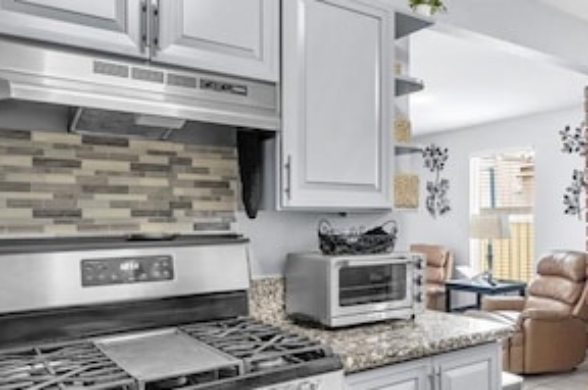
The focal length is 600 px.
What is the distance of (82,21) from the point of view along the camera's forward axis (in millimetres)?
1764

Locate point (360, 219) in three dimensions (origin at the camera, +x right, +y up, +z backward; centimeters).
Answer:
(29, -11, -251)

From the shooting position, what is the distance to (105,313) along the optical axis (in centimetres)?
191

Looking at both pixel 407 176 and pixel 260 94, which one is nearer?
pixel 260 94

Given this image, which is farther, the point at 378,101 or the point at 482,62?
the point at 482,62

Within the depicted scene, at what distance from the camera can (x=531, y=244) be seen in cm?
649

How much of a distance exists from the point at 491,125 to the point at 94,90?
6054mm

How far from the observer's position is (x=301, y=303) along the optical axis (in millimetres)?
2179

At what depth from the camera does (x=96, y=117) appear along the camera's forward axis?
6.25 ft

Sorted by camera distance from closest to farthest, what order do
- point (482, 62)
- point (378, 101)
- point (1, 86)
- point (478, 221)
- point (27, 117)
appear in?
point (1, 86)
point (27, 117)
point (378, 101)
point (482, 62)
point (478, 221)

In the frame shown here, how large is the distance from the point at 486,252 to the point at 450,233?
636 mm

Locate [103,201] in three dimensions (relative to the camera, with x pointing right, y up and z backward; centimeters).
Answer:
(-58, -3, -204)

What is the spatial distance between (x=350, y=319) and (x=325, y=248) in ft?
1.02

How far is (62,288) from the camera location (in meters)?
1.84

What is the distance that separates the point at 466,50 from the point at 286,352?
10.2ft

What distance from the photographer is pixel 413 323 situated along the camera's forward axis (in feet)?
7.11

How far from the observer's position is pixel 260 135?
2172mm

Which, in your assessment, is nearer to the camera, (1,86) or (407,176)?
(1,86)

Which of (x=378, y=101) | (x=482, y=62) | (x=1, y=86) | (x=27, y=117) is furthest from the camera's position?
(x=482, y=62)

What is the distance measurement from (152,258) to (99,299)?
19 centimetres

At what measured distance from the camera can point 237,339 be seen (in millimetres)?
1797

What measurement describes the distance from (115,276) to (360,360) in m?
0.79

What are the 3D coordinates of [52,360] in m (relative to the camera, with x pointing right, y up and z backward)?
(-0.60, -0.43, -1.65)
